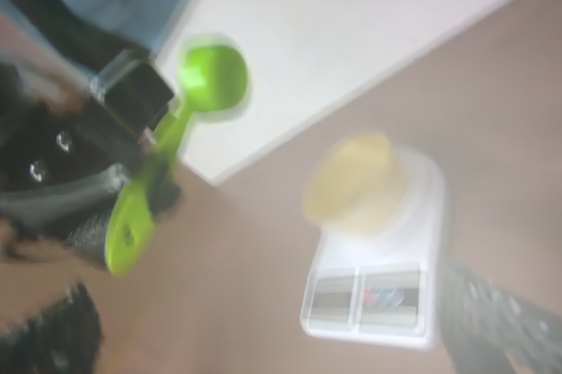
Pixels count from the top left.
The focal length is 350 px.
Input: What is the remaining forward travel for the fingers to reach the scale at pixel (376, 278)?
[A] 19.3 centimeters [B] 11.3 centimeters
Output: A
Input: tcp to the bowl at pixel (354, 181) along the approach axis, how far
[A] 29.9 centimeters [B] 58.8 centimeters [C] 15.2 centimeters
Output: A
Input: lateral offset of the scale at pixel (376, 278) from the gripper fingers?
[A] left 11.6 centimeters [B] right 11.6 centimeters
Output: B
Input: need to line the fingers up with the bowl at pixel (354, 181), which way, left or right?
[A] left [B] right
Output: B
